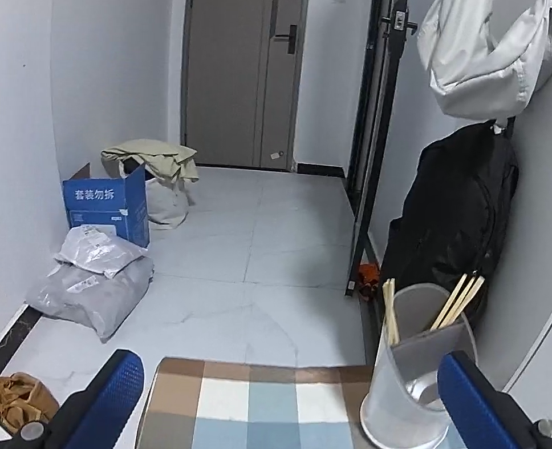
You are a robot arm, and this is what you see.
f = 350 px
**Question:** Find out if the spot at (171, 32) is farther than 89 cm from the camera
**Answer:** yes

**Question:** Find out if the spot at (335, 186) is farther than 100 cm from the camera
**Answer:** yes

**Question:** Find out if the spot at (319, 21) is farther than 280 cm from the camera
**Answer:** no

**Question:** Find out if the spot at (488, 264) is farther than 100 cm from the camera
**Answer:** no

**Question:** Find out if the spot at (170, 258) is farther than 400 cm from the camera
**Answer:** no

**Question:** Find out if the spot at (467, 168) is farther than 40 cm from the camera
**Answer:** yes

